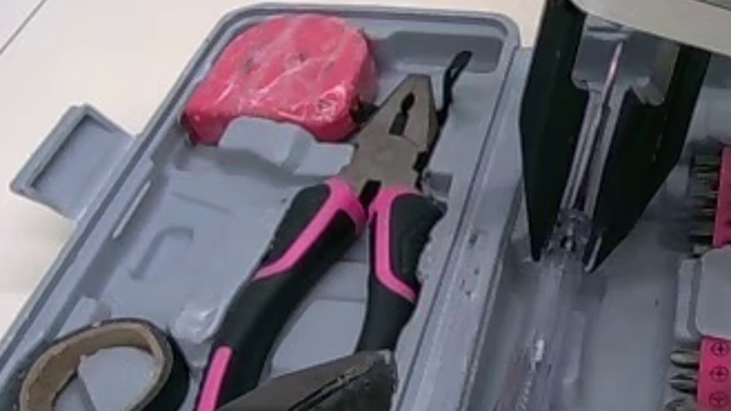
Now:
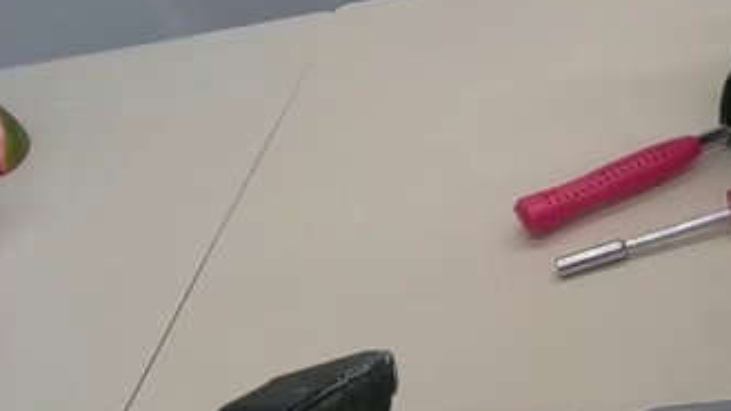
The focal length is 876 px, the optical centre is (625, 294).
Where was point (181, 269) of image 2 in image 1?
out of view
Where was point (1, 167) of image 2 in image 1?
out of view
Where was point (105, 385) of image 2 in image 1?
out of view
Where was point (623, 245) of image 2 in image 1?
out of view
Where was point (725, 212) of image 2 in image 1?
out of view
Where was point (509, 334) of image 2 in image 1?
out of view
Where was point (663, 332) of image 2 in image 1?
out of view
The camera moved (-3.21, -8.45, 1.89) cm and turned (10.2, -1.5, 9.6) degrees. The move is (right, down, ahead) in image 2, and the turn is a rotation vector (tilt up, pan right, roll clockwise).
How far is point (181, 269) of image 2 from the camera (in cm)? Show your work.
Match in image 1: out of view, so can't triangulate
Depth ~ 48.7 cm
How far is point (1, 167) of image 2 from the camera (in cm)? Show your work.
Match in image 1: out of view, so can't triangulate
Depth ~ 60.9 cm
